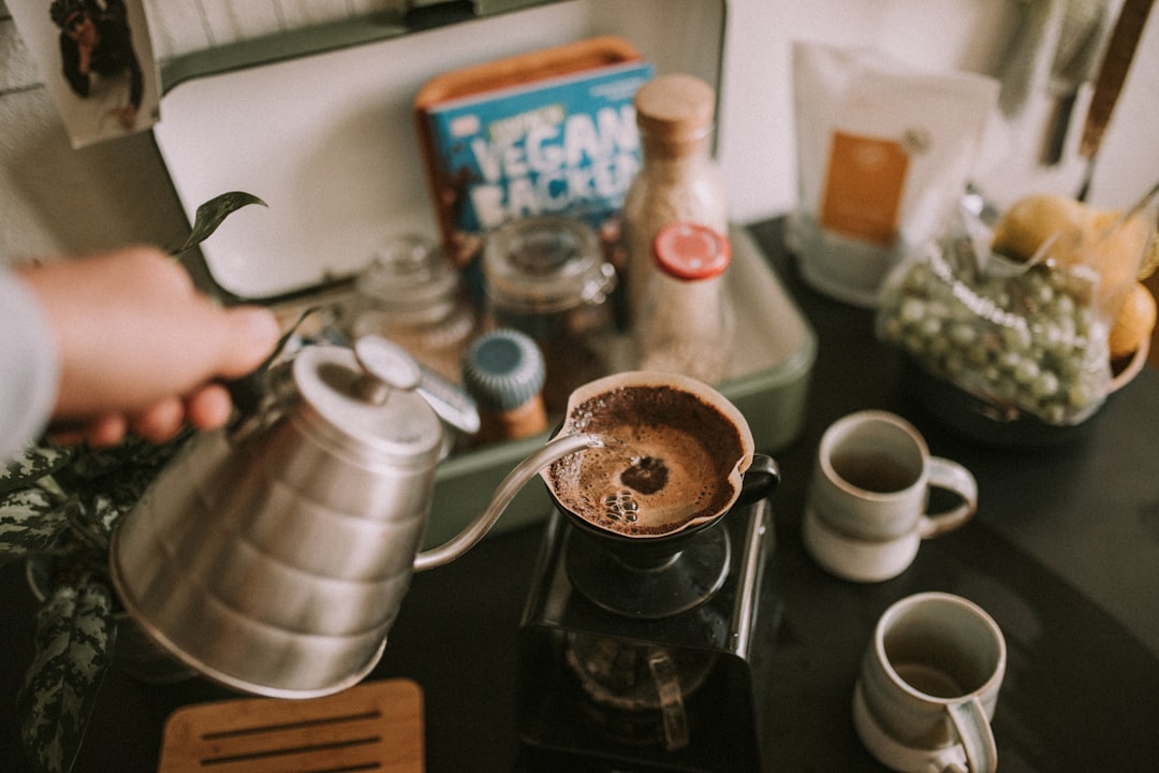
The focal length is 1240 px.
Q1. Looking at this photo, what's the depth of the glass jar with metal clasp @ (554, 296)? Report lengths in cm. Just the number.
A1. 93.5

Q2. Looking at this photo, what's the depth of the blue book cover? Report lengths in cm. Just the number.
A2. 95.4

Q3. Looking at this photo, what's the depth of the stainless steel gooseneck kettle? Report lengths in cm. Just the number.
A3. 57.7

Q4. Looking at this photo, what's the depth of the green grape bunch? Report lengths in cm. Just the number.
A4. 88.3

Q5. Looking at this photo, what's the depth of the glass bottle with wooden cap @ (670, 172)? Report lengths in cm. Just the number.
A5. 89.7

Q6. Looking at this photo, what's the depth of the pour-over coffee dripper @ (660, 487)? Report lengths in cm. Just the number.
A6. 71.3

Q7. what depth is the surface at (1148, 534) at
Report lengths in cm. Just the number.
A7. 89.7

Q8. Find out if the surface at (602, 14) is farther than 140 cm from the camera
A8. no

